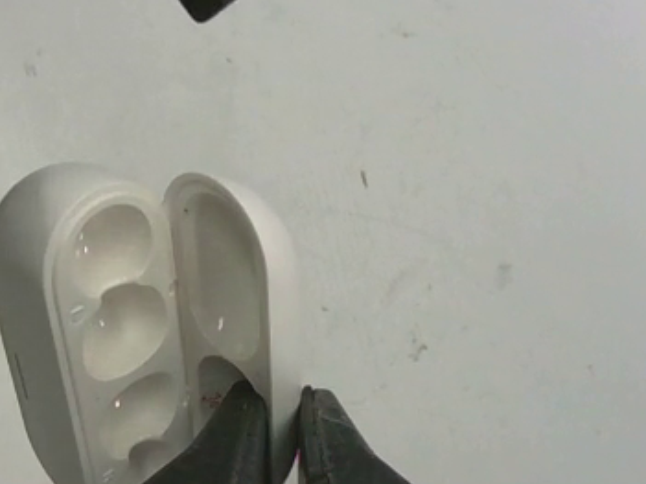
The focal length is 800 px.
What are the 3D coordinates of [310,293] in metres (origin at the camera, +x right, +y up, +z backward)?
(-0.009, -0.035, -0.536)

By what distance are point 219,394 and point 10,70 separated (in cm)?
41.6

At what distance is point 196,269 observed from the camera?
127 mm

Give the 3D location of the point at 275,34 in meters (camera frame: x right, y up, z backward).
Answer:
(-0.034, 0.145, -0.574)

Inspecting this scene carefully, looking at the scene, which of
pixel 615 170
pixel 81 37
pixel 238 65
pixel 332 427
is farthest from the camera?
pixel 615 170

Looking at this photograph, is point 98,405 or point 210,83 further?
point 210,83

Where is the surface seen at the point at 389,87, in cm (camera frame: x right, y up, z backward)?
(4.8, 11.3, -60.2)

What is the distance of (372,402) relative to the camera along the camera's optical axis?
53.5cm

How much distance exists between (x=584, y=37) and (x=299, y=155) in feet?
0.968

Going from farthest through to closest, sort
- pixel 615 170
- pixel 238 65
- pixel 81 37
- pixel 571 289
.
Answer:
pixel 615 170, pixel 571 289, pixel 238 65, pixel 81 37

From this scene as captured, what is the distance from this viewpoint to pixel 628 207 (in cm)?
67.1

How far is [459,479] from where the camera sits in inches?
21.58

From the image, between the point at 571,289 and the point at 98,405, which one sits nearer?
the point at 98,405

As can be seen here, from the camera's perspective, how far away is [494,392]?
0.576m

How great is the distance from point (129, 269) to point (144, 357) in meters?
0.016

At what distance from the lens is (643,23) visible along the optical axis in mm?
728

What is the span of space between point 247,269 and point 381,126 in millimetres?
479

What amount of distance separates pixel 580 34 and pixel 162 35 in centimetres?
36.0

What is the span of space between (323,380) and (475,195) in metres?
0.191

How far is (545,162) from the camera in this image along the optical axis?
64.5cm

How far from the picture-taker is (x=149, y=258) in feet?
0.409

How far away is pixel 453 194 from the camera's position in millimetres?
603

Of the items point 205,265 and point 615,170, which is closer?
point 205,265
